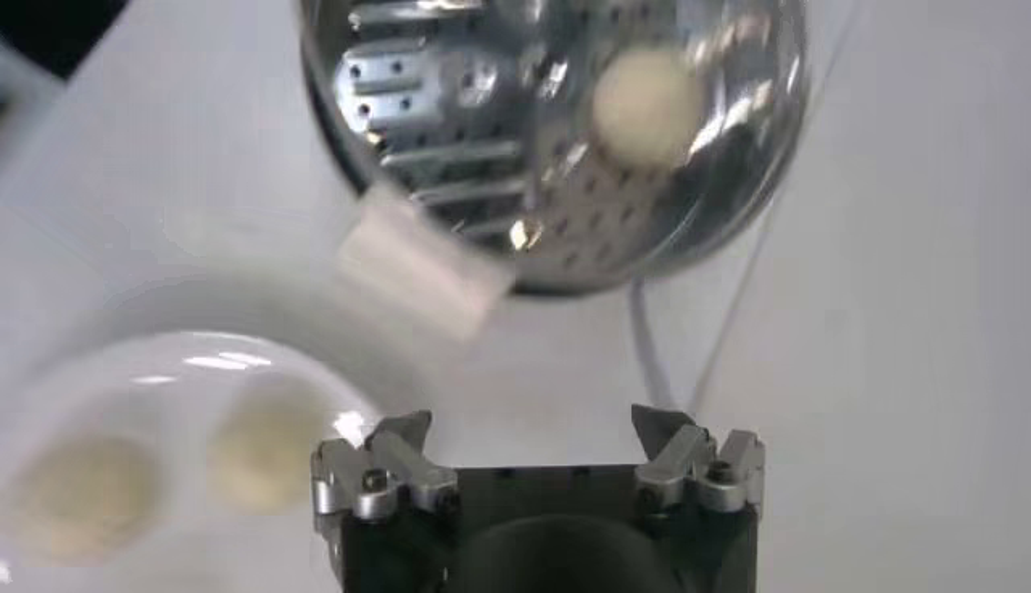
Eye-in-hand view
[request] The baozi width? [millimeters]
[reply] roughly 67 mm
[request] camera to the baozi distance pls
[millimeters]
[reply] roughly 322 mm
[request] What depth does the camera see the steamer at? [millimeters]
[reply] roughly 334 mm
